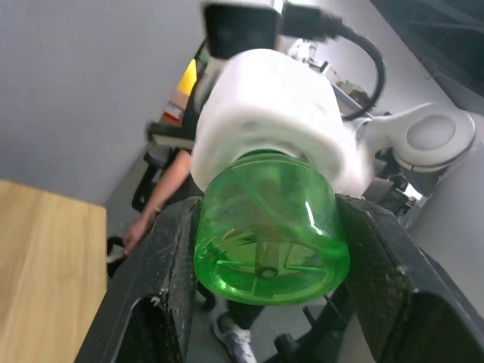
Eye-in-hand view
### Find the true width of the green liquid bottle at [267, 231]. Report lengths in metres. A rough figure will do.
0.04

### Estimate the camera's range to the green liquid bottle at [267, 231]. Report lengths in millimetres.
78

